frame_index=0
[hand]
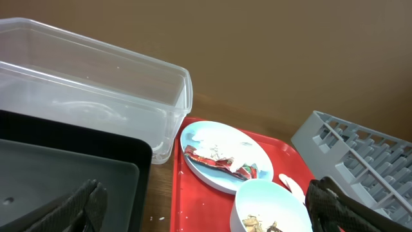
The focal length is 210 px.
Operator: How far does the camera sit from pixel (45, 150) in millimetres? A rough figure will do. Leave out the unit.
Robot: 276
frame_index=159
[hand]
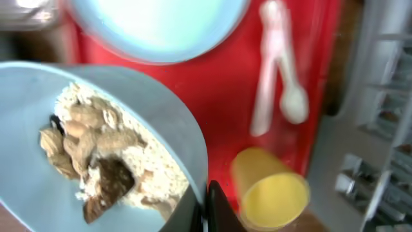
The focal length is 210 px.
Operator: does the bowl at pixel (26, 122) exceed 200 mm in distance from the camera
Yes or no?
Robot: No
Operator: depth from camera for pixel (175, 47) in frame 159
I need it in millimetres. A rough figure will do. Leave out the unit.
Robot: 235
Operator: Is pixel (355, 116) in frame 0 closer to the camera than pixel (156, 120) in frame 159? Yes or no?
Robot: No
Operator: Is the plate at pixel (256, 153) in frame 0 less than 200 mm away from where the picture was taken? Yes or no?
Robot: No
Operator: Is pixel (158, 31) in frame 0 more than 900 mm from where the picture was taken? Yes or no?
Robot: No
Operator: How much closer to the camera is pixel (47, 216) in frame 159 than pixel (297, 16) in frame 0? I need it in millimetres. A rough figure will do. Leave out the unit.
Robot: 417
